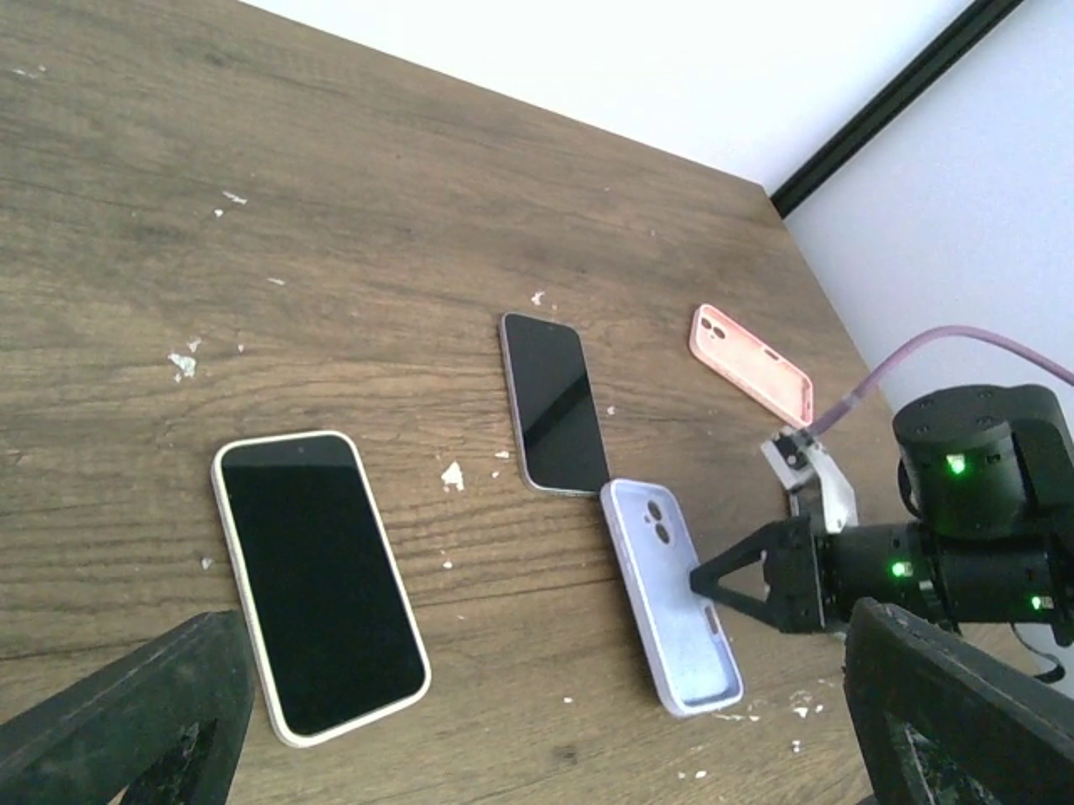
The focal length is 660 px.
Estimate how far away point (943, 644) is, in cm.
7.6
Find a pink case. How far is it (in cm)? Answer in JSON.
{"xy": [722, 342], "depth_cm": 65.7}
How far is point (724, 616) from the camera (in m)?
0.469
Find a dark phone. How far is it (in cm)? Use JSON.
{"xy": [557, 426], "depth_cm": 47.2}
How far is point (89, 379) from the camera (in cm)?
32.5
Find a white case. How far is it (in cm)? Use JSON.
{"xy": [688, 649], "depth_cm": 41.6}
